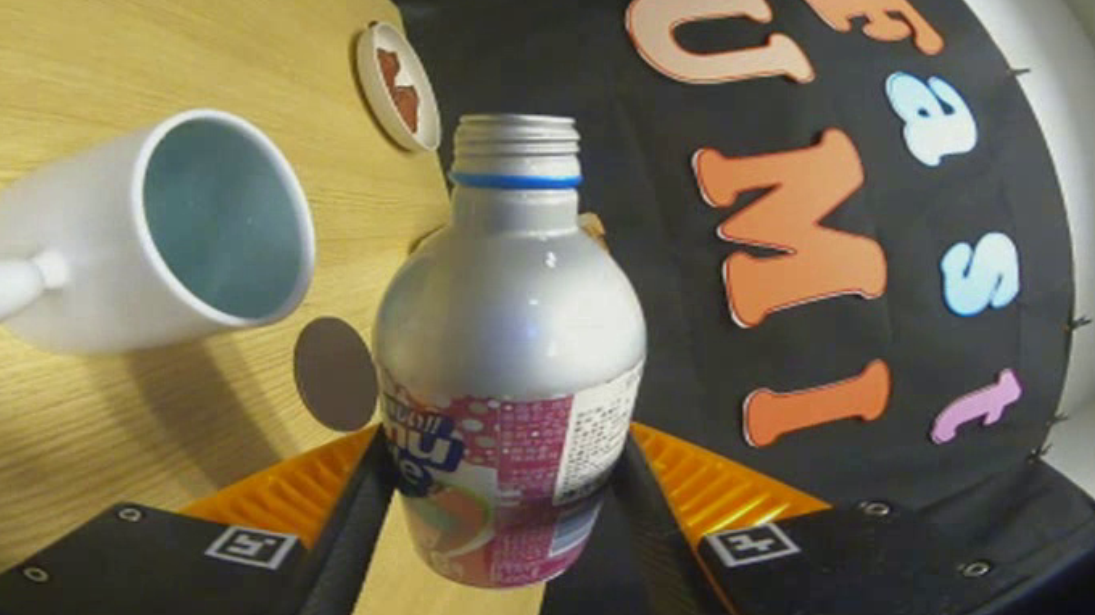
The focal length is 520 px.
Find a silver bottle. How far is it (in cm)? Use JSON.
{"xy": [508, 321], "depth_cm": 10.1}
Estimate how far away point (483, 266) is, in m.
0.107
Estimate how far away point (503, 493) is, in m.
0.109
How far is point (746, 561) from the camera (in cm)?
6.3
